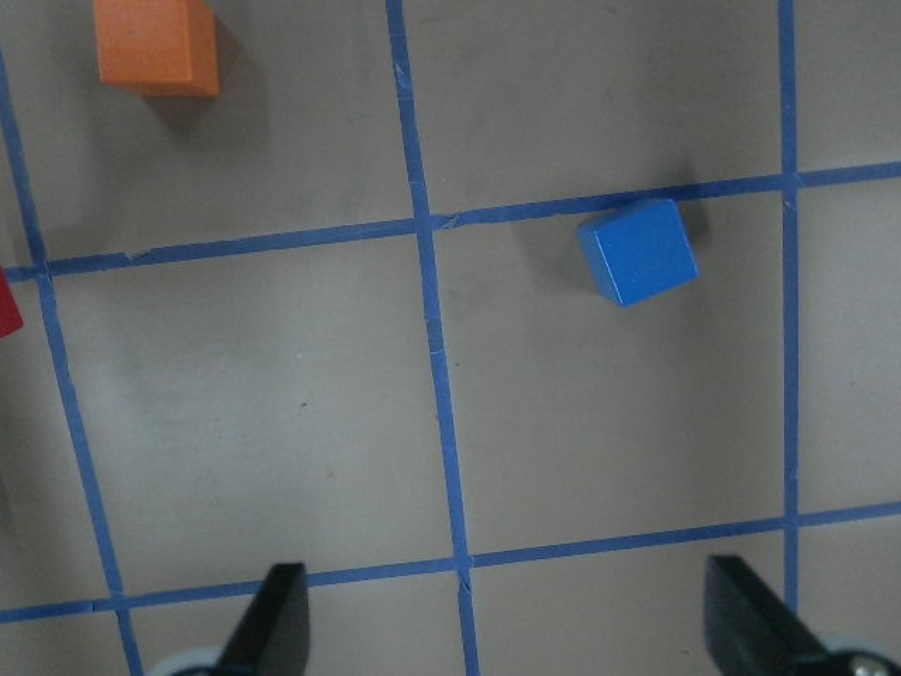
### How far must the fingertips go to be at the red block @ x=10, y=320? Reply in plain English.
The red block @ x=10, y=320 lies roughly 0.34 m from the fingertips.

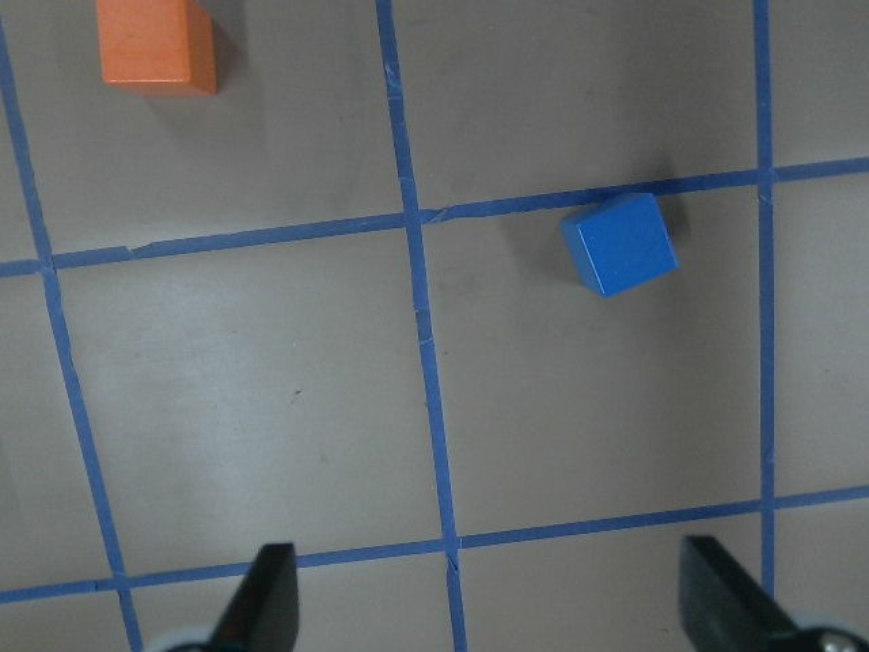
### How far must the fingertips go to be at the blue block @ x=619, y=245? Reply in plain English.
The blue block @ x=619, y=245 lies roughly 0.26 m from the fingertips.

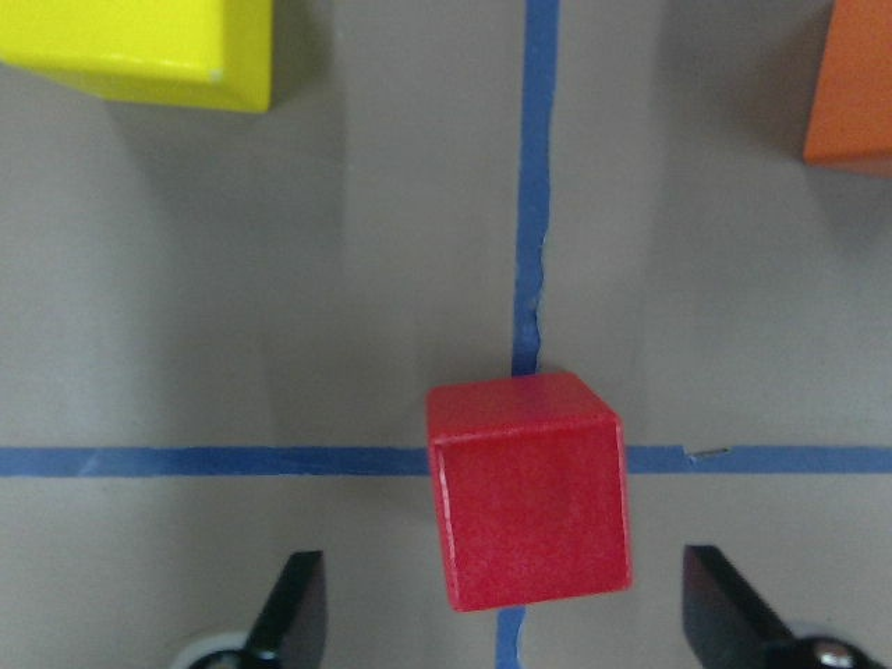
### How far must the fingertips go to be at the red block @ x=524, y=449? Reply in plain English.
The red block @ x=524, y=449 lies roughly 0.03 m from the fingertips.

